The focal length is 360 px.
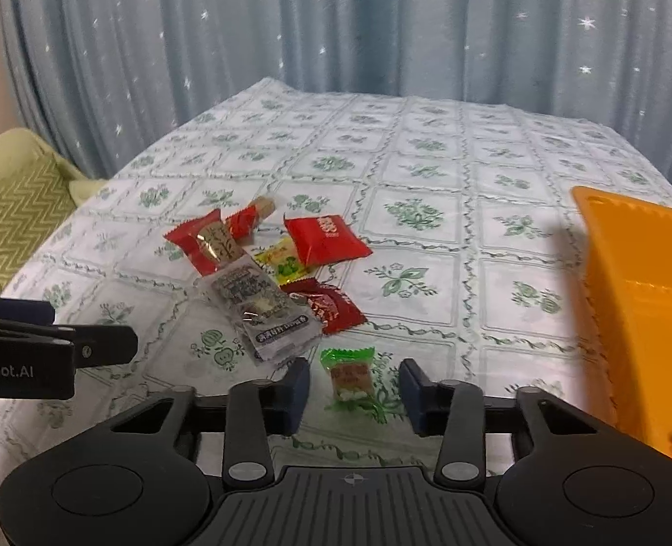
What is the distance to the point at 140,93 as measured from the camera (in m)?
0.856

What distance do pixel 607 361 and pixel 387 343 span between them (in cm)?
14.7

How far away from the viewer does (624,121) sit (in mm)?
584

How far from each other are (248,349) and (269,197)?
19.1cm

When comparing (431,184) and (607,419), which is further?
(431,184)

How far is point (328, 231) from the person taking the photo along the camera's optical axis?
272mm

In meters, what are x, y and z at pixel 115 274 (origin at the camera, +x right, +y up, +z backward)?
(-0.205, 0.000, -0.294)

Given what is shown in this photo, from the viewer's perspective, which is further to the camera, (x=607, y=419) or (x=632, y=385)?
(x=607, y=419)

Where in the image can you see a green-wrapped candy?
(351,375)

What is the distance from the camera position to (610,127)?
56.6 centimetres

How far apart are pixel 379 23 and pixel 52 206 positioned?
1.042 m

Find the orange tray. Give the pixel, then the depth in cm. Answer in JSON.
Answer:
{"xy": [656, 293], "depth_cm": 22.0}

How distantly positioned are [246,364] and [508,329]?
6.66 inches

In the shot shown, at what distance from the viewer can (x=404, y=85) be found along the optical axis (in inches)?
26.43

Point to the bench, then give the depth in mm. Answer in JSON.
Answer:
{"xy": [427, 176], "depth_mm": 375}

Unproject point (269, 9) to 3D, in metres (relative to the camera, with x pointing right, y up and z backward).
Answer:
(-0.151, 0.575, -0.634)

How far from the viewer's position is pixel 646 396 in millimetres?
103

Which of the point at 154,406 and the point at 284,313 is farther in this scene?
the point at 284,313

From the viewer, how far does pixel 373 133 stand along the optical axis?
48.7 centimetres

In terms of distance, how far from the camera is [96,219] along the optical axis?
1.246 ft
